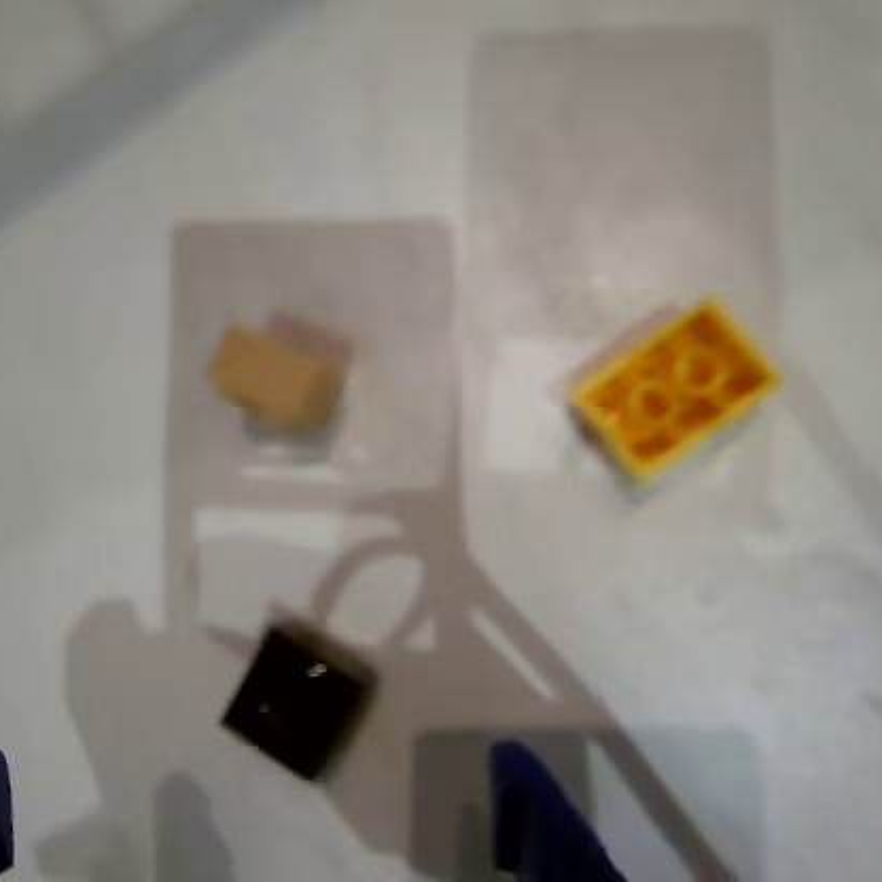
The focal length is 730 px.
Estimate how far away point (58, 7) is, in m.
0.138
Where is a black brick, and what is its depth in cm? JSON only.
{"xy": [300, 698], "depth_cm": 10.4}
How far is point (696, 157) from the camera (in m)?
0.117
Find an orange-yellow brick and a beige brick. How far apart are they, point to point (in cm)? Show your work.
Orange-yellow brick: at (673, 389), depth ≈ 10.4 cm
Beige brick: at (278, 376), depth ≈ 10.5 cm
Offset across the image ≈ 5.6 cm
Depth offset = 10.5 − 10.4 = 0.1 cm
Straight-line distance = √(offset across the image² + depth offset²) = √(5.6² + 0.1²) = 5.6 cm
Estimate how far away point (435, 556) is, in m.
0.113
